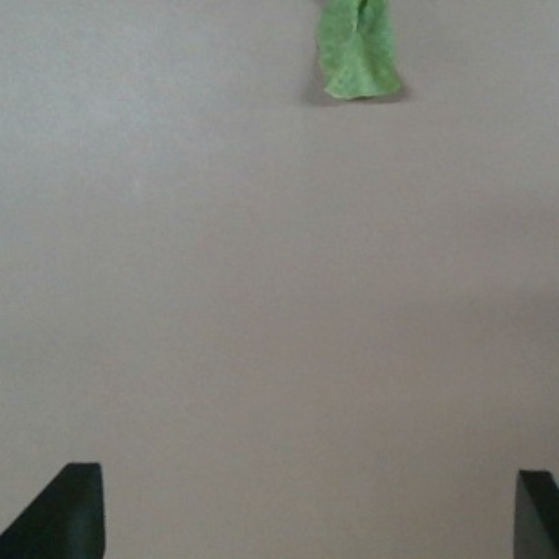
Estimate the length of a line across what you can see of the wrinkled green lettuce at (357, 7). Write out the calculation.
True size ≈ 5.3 cm
Edges: (323, 13), (385, 3)
Apparent size = √((385 - 323)² + (13 - 3)²) = 63 px
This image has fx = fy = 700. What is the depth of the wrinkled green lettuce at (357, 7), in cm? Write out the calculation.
Distance = focal length × true size / apparent size = 700 × 5.3 / 63 = 58.9 cm
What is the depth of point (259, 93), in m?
0.60
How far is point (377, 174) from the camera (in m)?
0.61
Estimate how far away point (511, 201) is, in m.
0.62
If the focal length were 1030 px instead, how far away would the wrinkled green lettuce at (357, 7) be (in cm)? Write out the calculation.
Distance = focal length × true size / apparent size = 1030 × 5.3 / 63 = 86.7 cm
